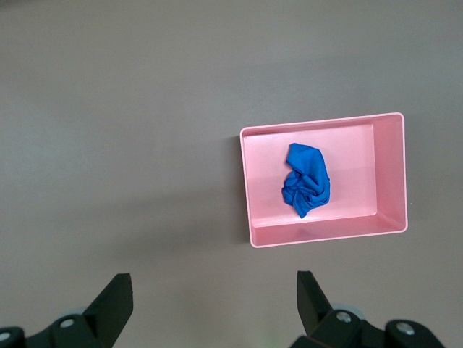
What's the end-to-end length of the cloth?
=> 15.9 cm
